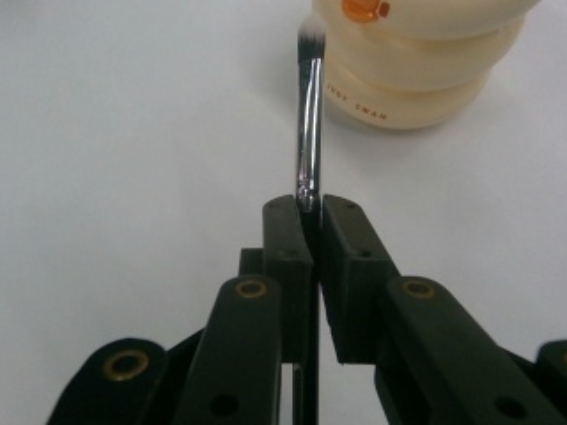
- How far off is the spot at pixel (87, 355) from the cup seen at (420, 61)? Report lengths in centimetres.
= 20.6
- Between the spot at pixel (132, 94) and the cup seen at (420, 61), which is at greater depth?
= spot at pixel (132, 94)
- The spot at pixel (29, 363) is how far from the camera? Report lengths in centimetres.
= 18.3
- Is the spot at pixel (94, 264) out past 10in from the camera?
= no
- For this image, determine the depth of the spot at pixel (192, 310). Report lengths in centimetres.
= 19.0
